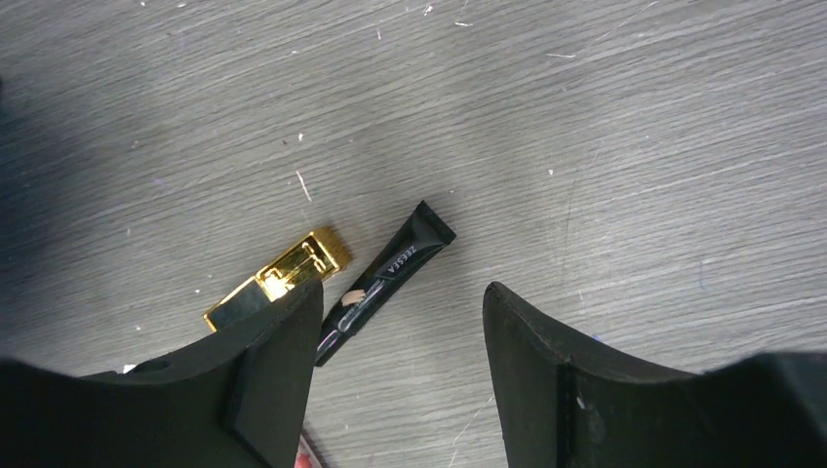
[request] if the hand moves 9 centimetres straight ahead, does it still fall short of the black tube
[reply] nope
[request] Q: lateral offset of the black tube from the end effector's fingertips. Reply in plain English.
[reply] About 1 centimetre right, I think.
